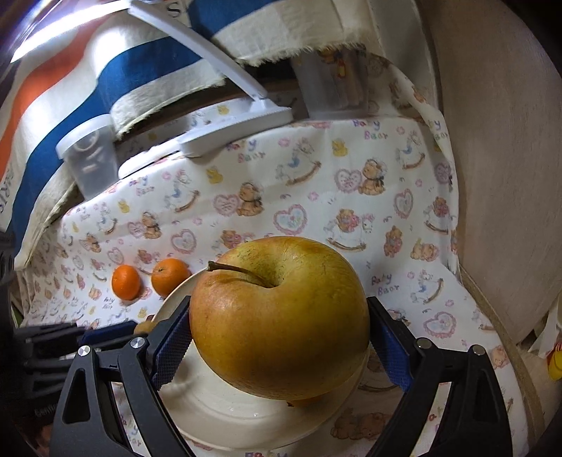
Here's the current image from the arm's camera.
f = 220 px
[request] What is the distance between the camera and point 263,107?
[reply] about 21.5 cm
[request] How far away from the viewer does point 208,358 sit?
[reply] about 7.8 cm
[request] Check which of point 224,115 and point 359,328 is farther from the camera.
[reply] point 224,115
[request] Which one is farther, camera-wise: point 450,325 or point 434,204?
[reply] point 434,204
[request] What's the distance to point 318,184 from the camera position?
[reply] about 21.5 cm
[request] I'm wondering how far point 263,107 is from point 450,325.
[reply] about 30.0 cm
